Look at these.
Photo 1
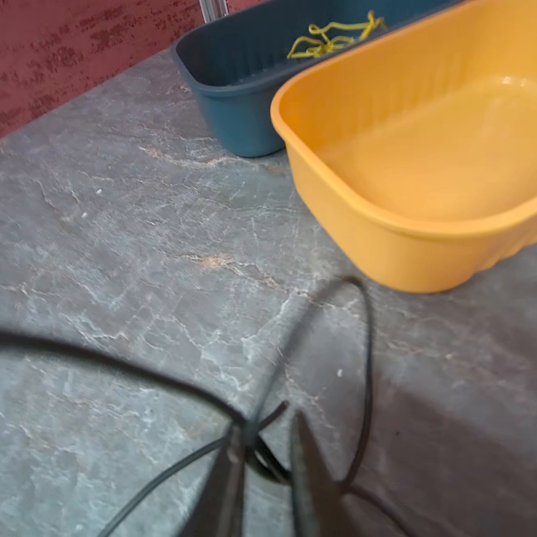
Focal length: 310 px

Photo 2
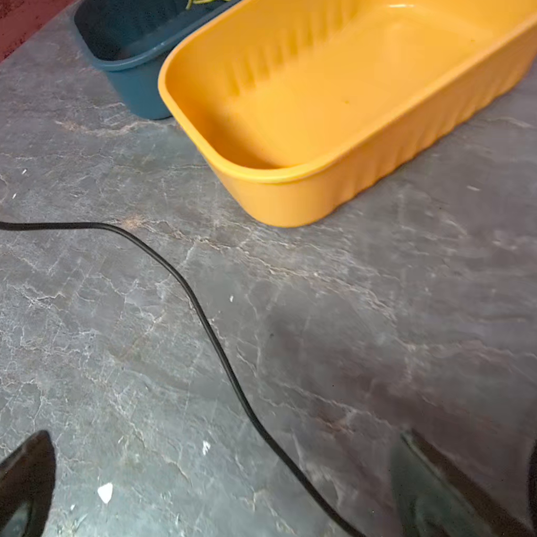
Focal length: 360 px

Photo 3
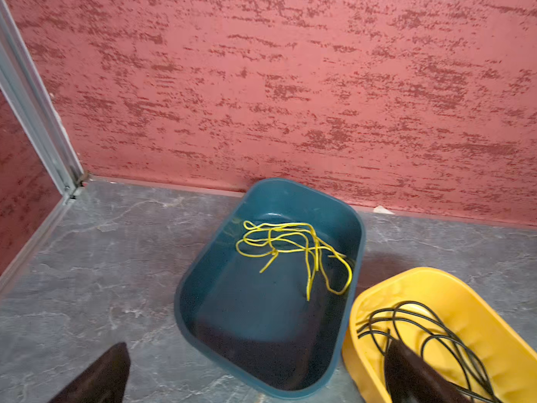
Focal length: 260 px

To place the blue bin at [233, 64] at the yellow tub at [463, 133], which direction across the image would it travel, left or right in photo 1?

right

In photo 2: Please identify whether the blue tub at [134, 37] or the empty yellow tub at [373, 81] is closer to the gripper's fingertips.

empty yellow tub

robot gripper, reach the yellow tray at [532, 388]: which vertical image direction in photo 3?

down

